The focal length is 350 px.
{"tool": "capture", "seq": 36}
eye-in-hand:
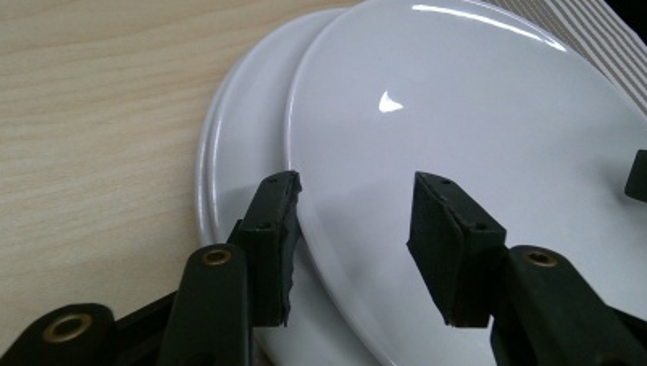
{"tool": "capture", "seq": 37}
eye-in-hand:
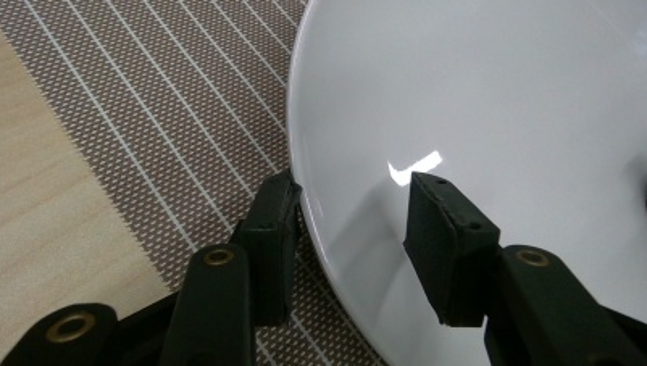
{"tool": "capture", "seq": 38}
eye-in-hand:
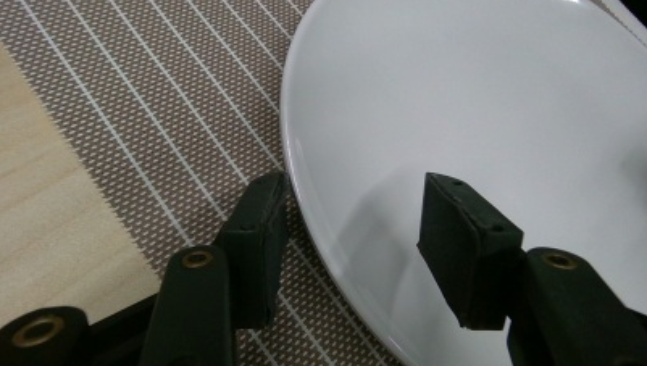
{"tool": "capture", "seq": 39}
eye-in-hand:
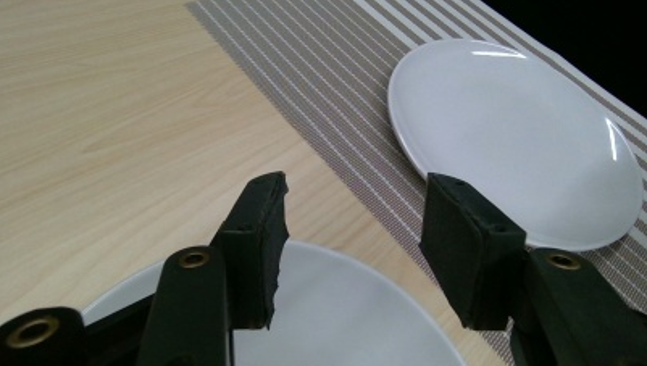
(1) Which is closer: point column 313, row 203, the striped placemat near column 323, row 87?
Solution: Point column 313, row 203
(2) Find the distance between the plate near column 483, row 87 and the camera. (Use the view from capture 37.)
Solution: 14.8 centimetres
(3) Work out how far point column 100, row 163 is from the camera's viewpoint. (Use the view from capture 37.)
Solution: 11.7 centimetres
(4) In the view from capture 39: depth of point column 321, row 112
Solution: 26.3 centimetres
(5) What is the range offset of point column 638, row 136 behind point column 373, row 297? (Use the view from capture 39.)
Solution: 14.0 centimetres
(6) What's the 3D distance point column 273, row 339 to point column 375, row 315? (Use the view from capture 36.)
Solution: 2.8 centimetres
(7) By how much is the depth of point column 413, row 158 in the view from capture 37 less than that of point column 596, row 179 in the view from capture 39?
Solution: 15.1 centimetres
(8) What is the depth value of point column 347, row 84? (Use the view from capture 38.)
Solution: 11.7 centimetres
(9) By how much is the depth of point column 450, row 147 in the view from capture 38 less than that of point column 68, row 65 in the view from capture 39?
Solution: 11.6 centimetres
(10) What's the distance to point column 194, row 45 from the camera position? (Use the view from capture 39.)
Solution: 27.8 centimetres
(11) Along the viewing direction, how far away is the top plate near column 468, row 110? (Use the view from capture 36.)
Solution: 17.9 centimetres
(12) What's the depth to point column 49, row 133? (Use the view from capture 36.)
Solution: 12.0 centimetres
